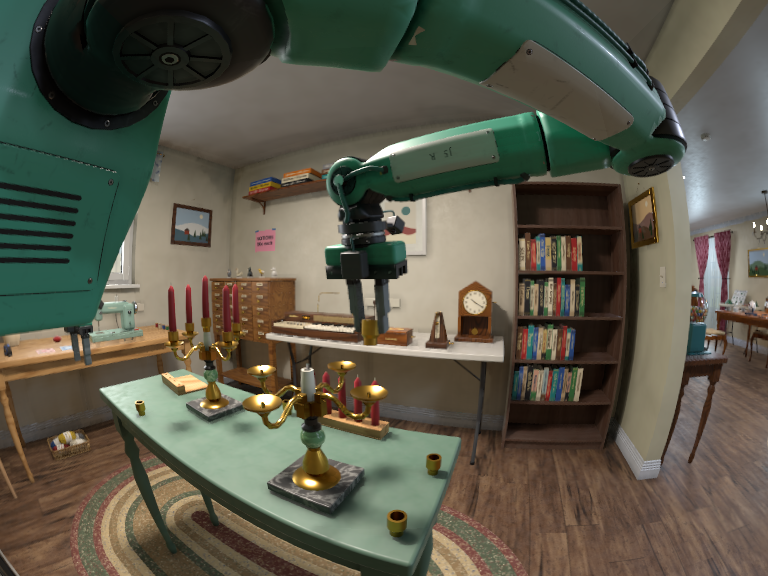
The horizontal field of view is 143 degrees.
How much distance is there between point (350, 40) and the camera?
4.33 inches

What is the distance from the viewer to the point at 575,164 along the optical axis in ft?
0.862

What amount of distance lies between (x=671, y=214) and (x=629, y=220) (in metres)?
0.643

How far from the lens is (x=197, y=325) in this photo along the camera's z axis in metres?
2.718

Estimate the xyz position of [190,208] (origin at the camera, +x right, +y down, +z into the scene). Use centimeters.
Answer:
(-192.2, -79.0, 256.6)

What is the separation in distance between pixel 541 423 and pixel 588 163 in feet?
7.468

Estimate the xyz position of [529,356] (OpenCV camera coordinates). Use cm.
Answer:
(93.5, 44.0, 179.1)

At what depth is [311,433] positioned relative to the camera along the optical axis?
45.0 centimetres

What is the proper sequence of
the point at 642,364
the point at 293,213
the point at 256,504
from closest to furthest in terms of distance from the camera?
the point at 256,504
the point at 642,364
the point at 293,213

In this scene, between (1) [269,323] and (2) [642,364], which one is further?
(1) [269,323]

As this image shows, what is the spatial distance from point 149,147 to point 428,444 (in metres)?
0.704

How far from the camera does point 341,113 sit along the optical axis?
6.818ft

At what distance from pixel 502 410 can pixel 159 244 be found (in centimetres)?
326.1

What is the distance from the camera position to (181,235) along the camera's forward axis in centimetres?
250.0

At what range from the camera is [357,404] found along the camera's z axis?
0.687 meters

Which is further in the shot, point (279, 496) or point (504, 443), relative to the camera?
point (504, 443)

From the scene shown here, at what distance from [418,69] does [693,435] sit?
329.5 cm

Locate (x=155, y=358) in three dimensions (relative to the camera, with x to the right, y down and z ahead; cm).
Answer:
(-209.9, 64.8, 222.8)

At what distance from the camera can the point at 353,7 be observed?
0.089 metres

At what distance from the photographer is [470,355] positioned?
161.6cm

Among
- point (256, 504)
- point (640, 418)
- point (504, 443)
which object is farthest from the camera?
point (504, 443)

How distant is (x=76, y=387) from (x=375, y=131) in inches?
130.05

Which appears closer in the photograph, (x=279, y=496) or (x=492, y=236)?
(x=279, y=496)
